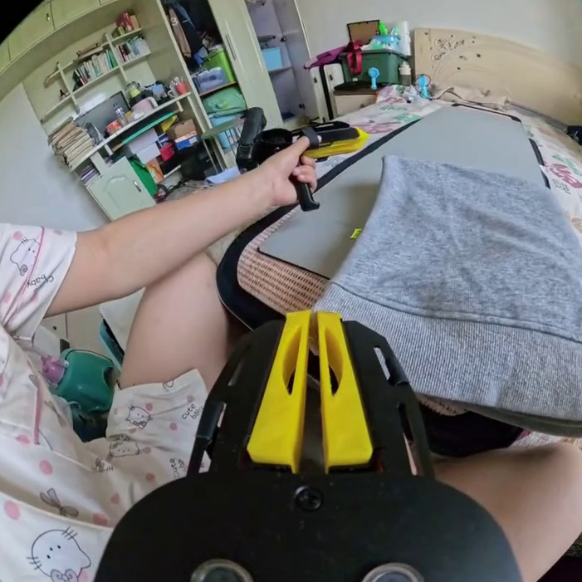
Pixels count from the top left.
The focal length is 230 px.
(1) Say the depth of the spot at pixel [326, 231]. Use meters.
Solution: ~0.381 m
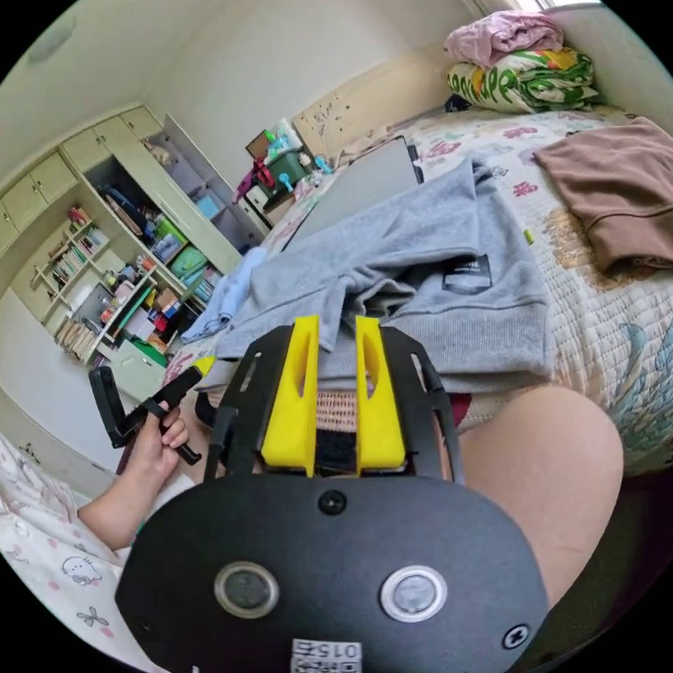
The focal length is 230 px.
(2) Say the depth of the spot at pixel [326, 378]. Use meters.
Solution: ~0.270 m
